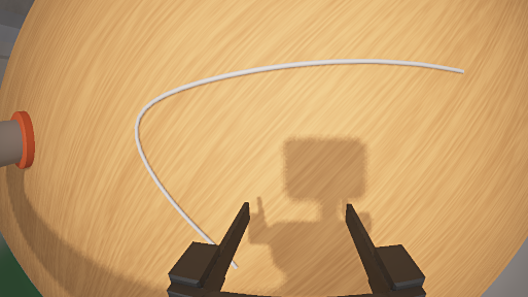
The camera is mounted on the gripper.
Operator: To have my jaws aim straight at the point at <261, 11>, which way in my camera view: up or down?
Robot: up
Operator: Fingertips to the point at <332, 171>, what's the distance?
Robot: approx. 0.06 metres
Operator: Should the jaws be shifted right to match up with the point at <261, 11>? Answer yes or no.
Robot: no
Operator: What forward advance puts the fingertips level with the point at <261, 11>?
Robot: approx. 0.04 metres
